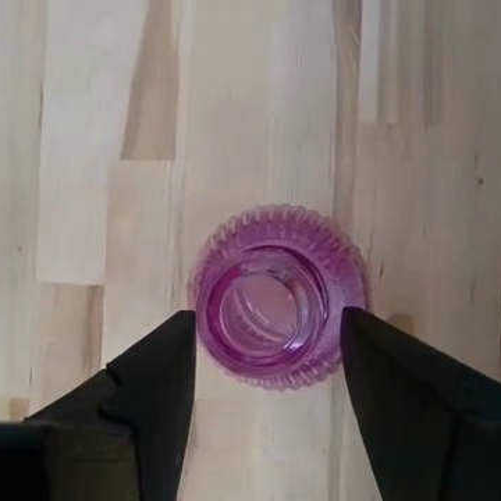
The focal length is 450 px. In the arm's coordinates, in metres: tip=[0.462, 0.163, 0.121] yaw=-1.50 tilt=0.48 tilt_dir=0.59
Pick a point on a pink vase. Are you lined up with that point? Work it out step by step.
Pink vase: at (279, 273)
Spot straight below the gripper: (282, 319)
Error right in the image ~ -0.001 m
Error up in the image ~ 0.013 m
Image right, in the arm's axes = (cos(yaw), sin(yaw)) = (cos(-1.50), sin(-1.50)) = (0.071, -0.997)
Image up, in the arm's axes = (-sin(yaw), cos(yaw)) = (0.997, 0.071)
Move = error right * image right + error up * image up = -0.001 * (0.071, -0.997) + 0.013 * (0.997, 0.071) = (0.013, 0.002) m
New position = tip + move = (0.462, 0.163) + (0.013, 0.002) = (0.475, 0.165) m
Length of the move = sqrt(0.013**2 + 0.002**2) = 0.013 m
Lined up (within 0.02 m)? 0.013 < 0.02, so yes
